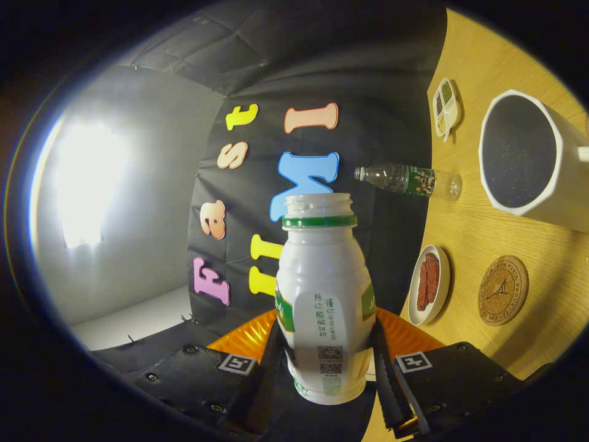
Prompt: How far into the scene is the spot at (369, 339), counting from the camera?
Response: It's 9.2 cm away.

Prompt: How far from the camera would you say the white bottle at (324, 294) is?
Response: Approximately 8.3 cm.

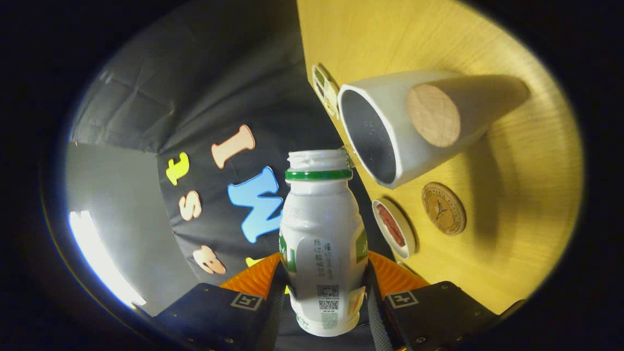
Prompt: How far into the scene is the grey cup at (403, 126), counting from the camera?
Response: It's 6.7 cm away.

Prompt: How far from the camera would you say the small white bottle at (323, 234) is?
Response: Approximately 8.7 cm.

